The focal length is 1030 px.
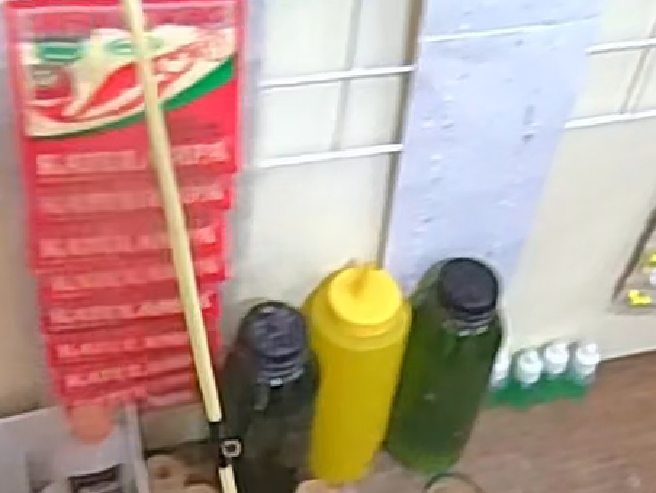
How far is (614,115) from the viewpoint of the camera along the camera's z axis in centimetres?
60.6

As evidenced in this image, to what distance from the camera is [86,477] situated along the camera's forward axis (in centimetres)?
64.5

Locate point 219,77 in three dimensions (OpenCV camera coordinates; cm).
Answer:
(-4.9, -7.7, 46.3)

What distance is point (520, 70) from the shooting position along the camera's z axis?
0.52m

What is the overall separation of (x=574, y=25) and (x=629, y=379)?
383 mm

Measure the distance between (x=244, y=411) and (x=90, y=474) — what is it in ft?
0.32

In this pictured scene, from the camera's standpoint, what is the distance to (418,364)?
0.66 m

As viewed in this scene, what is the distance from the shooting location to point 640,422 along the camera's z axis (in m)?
0.79

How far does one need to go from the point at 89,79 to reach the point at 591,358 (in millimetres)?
472

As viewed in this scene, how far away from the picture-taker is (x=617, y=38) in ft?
1.81

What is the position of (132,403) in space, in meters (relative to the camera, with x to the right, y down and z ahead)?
(-0.121, 0.097, 0.655)

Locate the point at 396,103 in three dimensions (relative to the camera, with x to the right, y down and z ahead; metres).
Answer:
(0.037, -0.076, 0.538)

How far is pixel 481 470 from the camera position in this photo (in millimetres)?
765

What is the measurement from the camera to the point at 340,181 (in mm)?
586

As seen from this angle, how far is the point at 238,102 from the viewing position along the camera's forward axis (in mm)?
476
